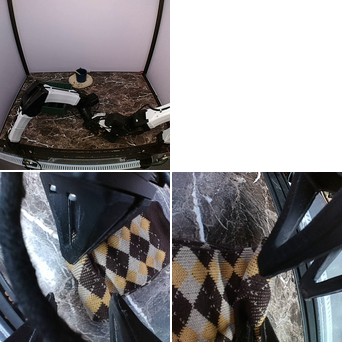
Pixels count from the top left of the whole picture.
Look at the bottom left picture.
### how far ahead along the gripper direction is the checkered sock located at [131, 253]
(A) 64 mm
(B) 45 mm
B

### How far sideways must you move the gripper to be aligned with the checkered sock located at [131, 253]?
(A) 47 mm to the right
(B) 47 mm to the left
A

